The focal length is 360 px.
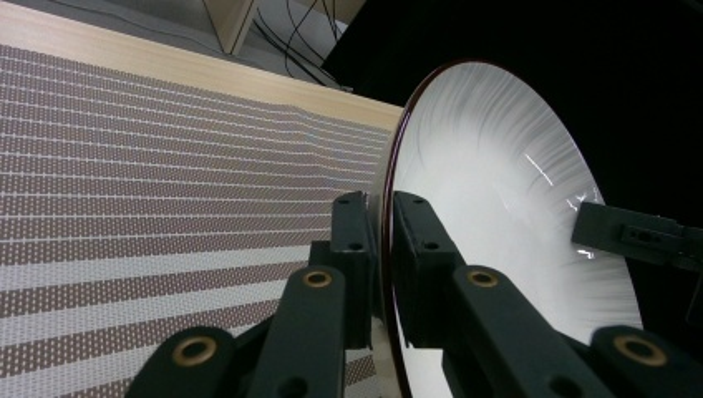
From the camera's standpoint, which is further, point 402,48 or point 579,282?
point 402,48

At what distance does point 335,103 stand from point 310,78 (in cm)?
134.6

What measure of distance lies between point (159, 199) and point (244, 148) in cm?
8.4

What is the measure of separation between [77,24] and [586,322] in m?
0.382

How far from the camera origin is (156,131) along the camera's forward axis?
238mm

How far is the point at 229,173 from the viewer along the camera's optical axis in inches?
9.89

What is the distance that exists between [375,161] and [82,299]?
0.272 meters

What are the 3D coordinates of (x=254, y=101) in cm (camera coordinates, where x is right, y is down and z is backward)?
(-8.7, -8.7, -32.0)

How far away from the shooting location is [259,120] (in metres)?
0.307

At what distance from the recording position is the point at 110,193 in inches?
7.62

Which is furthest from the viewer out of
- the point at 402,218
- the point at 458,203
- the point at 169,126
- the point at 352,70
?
the point at 352,70

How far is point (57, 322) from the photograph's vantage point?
0.147 metres

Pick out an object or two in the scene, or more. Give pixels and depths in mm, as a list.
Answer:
- plate [488, 206]: 179 mm

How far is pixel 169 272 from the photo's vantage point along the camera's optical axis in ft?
0.607

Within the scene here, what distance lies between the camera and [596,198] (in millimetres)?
200

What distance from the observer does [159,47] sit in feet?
0.961

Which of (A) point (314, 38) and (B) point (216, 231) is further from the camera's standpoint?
(A) point (314, 38)

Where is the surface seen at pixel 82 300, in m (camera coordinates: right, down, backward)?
(-0.118, 0.044, -0.156)
